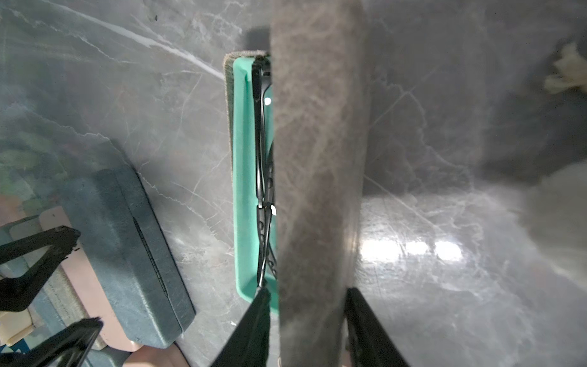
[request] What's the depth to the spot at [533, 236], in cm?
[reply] 10.5 centimeters
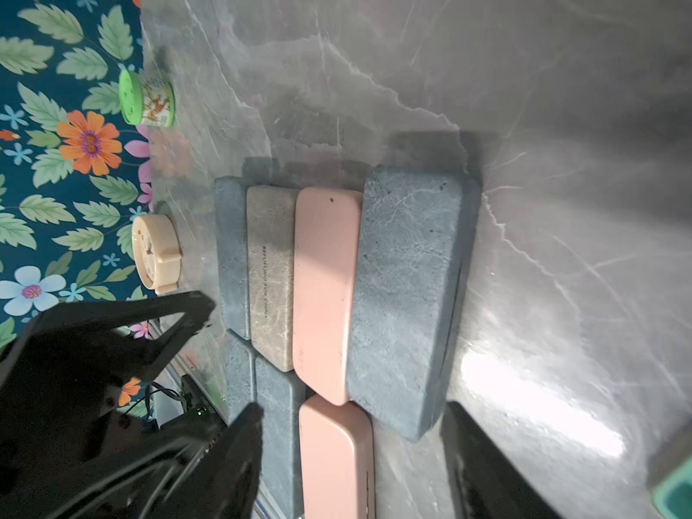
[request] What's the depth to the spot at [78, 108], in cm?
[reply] 48.8 centimeters
